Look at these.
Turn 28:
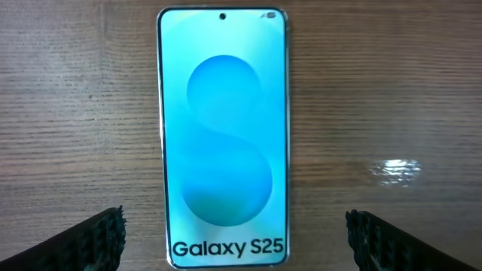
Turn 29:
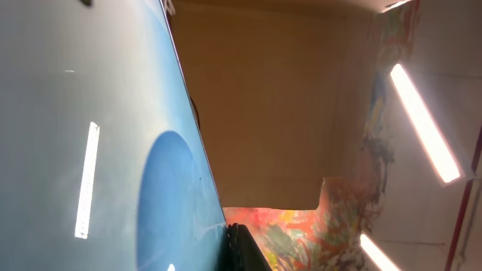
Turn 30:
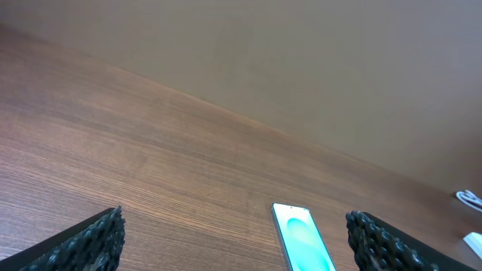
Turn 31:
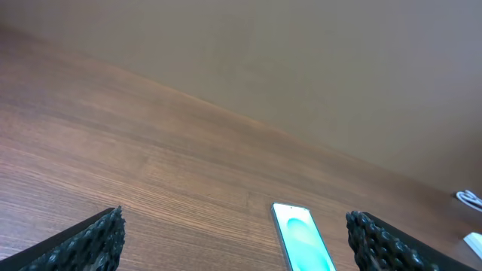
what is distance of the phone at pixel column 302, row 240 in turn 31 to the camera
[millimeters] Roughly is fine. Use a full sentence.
Relative to the camera, the phone at pixel column 302, row 240 in turn 31 sits at a depth of 342 millimetres.

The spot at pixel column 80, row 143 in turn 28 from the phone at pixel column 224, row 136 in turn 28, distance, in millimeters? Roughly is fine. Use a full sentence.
Going straight from the spot at pixel column 80, row 143 in turn 28 to the phone at pixel column 224, row 136 in turn 28 covers 82 millimetres.

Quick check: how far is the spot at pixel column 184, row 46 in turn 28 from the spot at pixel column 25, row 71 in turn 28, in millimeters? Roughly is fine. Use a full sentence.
Going straight from the spot at pixel column 184, row 46 in turn 28 to the spot at pixel column 25, row 71 in turn 28 covers 90 millimetres.

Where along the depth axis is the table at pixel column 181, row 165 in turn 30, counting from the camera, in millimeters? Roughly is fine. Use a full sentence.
The camera is separated from the table at pixel column 181, row 165 in turn 30 by 382 millimetres.

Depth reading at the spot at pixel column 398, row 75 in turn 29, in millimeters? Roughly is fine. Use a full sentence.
The z-distance from the camera to the spot at pixel column 398, row 75 in turn 29 is 1817 millimetres.

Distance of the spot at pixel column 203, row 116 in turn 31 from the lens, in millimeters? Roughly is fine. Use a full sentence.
Looking through the camera, the spot at pixel column 203, row 116 in turn 31 is about 551 millimetres away.

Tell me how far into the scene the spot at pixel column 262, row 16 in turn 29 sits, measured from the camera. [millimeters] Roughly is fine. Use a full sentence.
The picture puts the spot at pixel column 262, row 16 in turn 29 at a depth of 721 millimetres.

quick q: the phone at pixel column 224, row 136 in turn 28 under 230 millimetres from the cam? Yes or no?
Yes

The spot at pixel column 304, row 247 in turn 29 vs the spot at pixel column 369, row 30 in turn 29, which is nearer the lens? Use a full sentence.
Out of the spot at pixel column 304, row 247 in turn 29 and the spot at pixel column 369, row 30 in turn 29, closest to the camera is the spot at pixel column 369, row 30 in turn 29.

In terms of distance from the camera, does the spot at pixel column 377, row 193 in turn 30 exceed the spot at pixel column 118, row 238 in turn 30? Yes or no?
Yes

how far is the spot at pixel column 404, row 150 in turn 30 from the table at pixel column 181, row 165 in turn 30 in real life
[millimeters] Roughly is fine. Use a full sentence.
Taking depth into account, the table at pixel column 181, row 165 in turn 30 and the spot at pixel column 404, row 150 in turn 30 are 643 millimetres apart.

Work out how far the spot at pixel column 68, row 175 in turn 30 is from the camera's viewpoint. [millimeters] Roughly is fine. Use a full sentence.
The spot at pixel column 68, row 175 in turn 30 sits 288 millimetres from the camera.

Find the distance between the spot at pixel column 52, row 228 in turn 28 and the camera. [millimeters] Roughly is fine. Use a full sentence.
The distance from the camera to the spot at pixel column 52, row 228 in turn 28 comes out to 140 millimetres.

